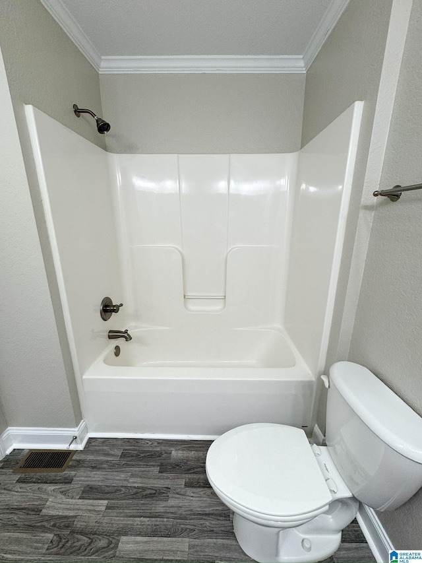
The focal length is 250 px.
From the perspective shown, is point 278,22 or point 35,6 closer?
point 35,6

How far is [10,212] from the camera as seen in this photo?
1110 millimetres

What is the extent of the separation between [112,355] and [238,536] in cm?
120

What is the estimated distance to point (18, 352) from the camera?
1.31 metres

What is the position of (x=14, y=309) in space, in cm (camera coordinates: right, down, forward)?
(-98, 14, 124)

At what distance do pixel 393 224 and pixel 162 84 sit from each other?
169 centimetres

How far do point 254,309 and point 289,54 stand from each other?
1757 mm

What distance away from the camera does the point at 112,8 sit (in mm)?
1228

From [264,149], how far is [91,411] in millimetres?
2083

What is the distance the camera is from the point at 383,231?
0.98 metres

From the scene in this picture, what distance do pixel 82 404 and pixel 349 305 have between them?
1581 mm

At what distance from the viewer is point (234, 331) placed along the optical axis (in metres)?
2.12

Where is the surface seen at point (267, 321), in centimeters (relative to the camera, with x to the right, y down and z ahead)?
(48, 34, 213)

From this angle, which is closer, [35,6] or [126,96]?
[35,6]

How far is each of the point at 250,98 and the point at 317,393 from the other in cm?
194

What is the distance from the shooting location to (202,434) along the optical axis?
1510 millimetres

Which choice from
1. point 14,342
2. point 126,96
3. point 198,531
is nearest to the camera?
point 198,531

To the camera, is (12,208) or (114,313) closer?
(12,208)

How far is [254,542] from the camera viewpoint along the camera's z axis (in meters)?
0.99

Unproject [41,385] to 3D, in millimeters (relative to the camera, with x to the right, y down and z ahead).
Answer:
(-932, 574, 1373)

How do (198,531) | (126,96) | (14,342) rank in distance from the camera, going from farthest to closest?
(126,96) > (14,342) > (198,531)

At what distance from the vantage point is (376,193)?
93 cm

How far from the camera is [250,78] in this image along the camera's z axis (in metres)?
1.67
